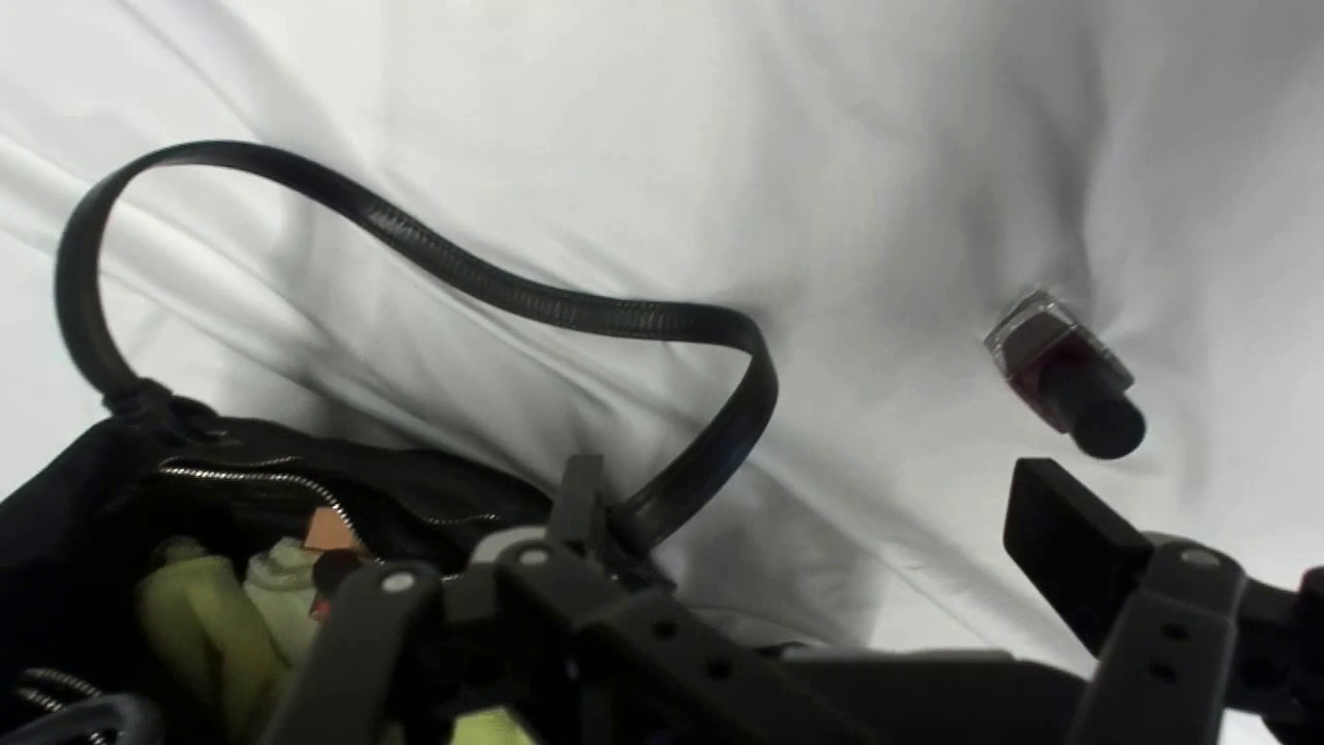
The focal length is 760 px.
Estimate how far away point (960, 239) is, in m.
0.264
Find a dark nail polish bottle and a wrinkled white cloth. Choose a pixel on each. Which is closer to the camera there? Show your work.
Dark nail polish bottle: at (1065, 373), depth: about 22.2 cm
Wrinkled white cloth: at (879, 207), depth: about 26.6 cm
Depths: 22.2 < 26.6
Closer: dark nail polish bottle
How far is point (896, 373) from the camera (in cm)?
28.4
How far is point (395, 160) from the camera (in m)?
0.297
